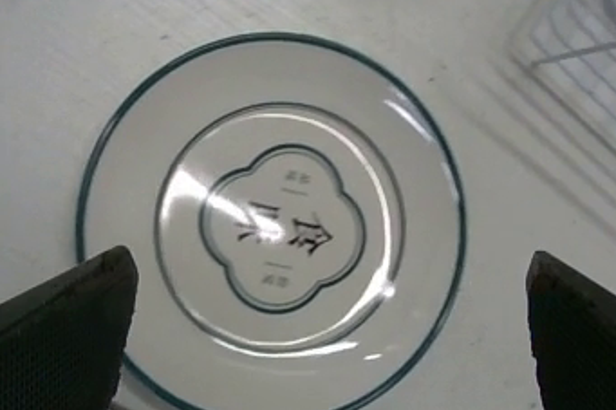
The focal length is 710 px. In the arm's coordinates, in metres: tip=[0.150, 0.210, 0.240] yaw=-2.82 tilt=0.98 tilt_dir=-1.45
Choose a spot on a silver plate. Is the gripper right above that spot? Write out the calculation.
Silver plate: at (327, 279)
Going straight down, the gripper lands at: (219, 246)
Offset right in the picture ≈ 0.059 m
Offset up in the picture ≈ -0.016 m
Picture right, in the arm's axes = (cos(yaw), sin(yaw)) = (cos(-2.82), sin(-2.82)) = (-0.949, -0.316)
Picture up, in the arm's axes = (-sin(yaw), cos(yaw)) = (0.316, -0.949)
Move = offset right · picture right + offset up · picture up = 0.059 · (-0.949, -0.316) + (-0.016) · (0.316, -0.949) = (-0.061, -0.003) m
Goal = tip + move = (0.150, 0.210) + (-0.061, -0.003) = (0.089, 0.207) m
Distance to move = √((-0.061)² + (-0.003)²) = 0.061 m
Lined up (within 0.02 m)? 0.061 ≥ 0.02, so no
